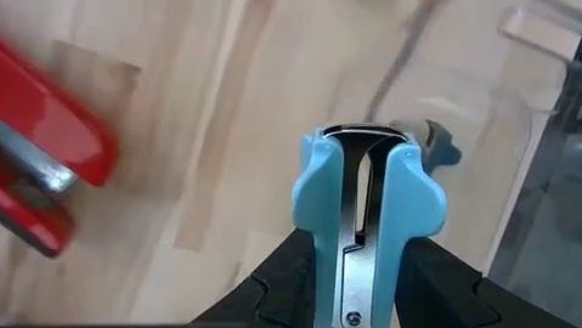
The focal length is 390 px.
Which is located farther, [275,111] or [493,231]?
[493,231]

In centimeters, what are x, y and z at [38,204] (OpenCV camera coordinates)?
(-12.1, 2.0, 19.4)

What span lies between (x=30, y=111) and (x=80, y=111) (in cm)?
2.1

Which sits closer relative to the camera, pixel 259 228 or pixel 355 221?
pixel 355 221

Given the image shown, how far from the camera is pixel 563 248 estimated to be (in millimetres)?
292

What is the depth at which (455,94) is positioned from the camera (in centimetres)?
25.5

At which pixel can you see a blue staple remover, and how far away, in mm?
(368, 235), 88 mm

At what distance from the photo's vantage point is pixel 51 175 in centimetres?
19.8

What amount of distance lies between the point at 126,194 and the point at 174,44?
9.0 cm

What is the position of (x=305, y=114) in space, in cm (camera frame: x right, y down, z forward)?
(0.9, -3.0, 24.3)

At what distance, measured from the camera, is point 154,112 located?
228mm

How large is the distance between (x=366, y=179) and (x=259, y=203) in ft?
0.543

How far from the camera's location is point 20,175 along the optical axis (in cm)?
19.3

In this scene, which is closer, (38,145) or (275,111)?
(38,145)

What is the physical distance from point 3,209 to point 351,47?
199 millimetres

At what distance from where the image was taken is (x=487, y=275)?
285 millimetres

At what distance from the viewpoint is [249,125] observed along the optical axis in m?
0.238

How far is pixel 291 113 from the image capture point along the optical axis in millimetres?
241
